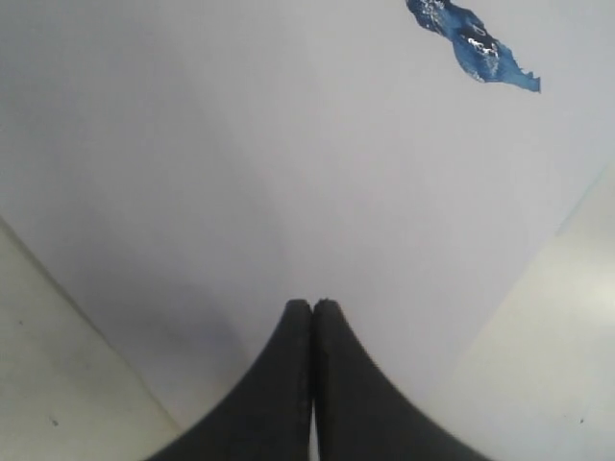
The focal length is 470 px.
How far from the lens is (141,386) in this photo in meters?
0.11

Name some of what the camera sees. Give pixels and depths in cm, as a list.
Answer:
- paper (289, 143): 13.2 cm
- blue stroke (477, 43): 17.8 cm

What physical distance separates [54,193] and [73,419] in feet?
0.16

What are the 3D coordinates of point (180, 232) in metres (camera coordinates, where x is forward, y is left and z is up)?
(0.115, 0.030, -0.006)

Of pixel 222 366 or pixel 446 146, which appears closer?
pixel 222 366

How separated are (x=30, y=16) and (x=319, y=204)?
0.08 metres

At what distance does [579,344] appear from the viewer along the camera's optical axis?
0.24m

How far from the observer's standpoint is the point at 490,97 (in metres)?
0.18

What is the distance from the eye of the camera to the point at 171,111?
4.42 inches

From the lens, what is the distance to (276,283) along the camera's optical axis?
0.432 ft

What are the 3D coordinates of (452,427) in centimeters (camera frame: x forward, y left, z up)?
(18.5, -5.7, -8.5)

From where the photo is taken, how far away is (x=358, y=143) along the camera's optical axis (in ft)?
0.48

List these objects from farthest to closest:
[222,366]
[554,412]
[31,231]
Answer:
1. [554,412]
2. [222,366]
3. [31,231]

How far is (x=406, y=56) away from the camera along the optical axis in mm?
157

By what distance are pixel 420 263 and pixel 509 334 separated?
0.07 m

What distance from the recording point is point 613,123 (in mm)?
251

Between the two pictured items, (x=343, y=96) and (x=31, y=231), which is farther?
(x=343, y=96)

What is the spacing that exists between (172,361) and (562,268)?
0.635 ft
